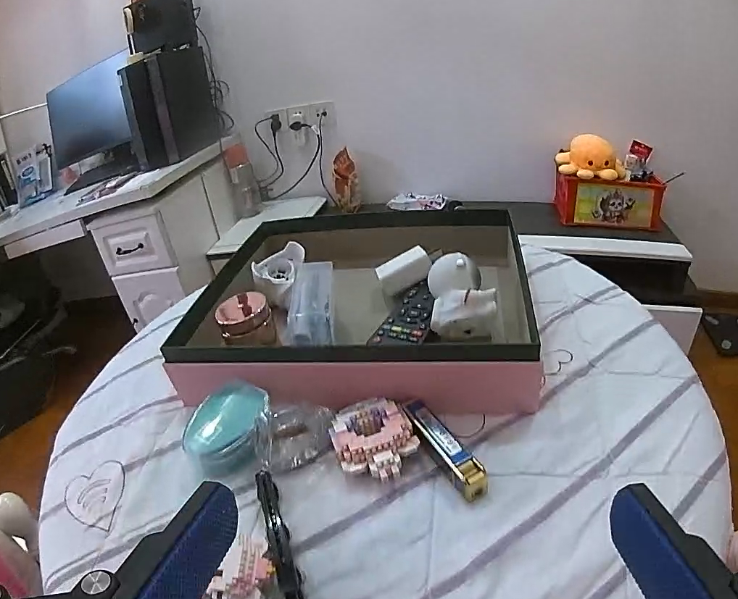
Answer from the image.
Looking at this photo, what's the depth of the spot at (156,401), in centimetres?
35.4 centimetres
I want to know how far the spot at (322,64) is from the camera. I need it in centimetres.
135.2 centimetres
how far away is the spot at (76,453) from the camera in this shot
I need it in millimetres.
310 millimetres
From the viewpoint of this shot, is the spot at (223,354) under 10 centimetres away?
no
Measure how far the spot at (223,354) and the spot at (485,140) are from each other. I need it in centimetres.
131.1 centimetres
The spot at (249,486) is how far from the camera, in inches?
10.6 inches
